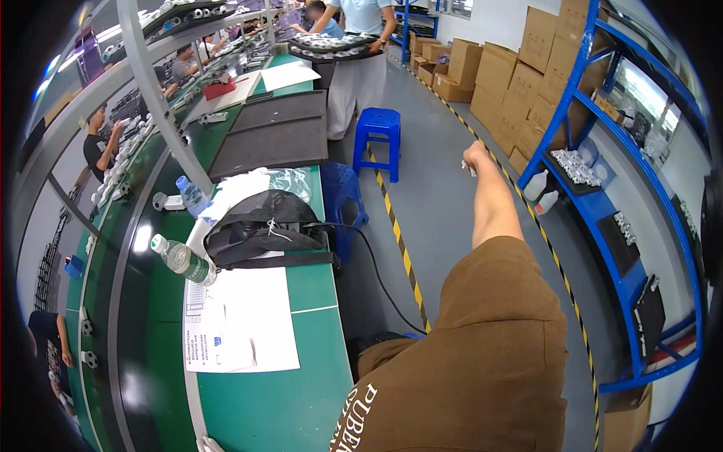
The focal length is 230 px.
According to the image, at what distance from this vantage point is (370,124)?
4.502ft

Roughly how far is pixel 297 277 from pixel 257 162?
407 millimetres

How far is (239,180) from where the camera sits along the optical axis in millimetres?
599

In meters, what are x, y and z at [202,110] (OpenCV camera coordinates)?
(-0.957, -0.680, 0.946)

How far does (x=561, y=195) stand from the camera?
5.012 feet

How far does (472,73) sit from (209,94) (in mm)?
2742

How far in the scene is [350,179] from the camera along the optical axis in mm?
1095

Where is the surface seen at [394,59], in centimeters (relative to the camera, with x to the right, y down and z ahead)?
(55.5, -350.5, 383.6)

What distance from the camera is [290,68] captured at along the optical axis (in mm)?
1214

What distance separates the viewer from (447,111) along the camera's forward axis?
2502 millimetres

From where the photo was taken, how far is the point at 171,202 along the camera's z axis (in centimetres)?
54.5

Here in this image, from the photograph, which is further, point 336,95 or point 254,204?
point 336,95

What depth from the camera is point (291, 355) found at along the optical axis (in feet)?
1.21

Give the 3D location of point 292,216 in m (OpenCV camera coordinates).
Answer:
(-0.153, -0.024, 0.452)

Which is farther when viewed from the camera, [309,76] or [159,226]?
[309,76]

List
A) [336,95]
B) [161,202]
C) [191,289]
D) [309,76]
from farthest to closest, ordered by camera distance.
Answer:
[336,95]
[309,76]
[161,202]
[191,289]

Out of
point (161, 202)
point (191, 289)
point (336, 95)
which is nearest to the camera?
point (191, 289)

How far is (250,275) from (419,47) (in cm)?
426.9

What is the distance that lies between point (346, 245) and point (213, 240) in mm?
830

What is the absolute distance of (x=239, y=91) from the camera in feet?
3.48

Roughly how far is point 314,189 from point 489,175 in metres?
0.43

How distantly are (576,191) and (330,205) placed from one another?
5.514 feet

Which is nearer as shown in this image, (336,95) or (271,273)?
(271,273)
